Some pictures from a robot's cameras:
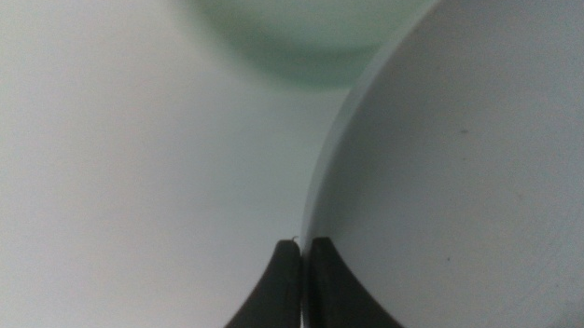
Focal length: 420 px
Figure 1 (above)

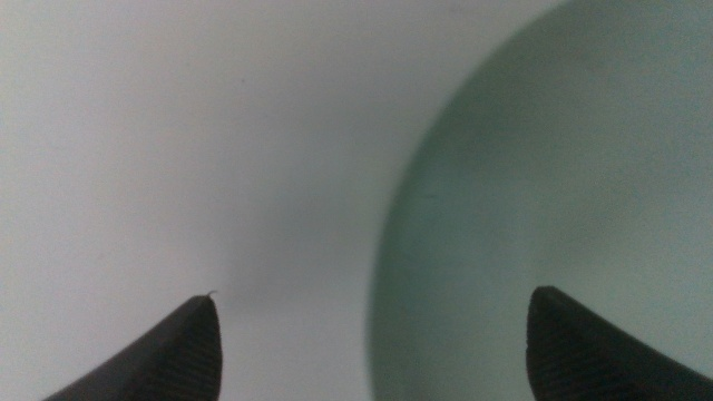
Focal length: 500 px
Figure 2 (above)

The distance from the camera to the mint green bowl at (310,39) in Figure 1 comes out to 0.242 m.
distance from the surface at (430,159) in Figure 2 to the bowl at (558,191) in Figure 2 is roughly 0.041 m
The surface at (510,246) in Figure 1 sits 0.151 m from the camera.
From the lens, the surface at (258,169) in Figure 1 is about 0.249 m away.
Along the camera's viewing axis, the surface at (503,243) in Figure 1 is 0.149 m out.
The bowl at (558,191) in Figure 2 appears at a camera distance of 0.155 m.
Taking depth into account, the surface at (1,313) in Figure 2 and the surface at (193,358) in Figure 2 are 0.079 m apart.
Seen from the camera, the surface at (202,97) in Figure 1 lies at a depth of 0.238 m.
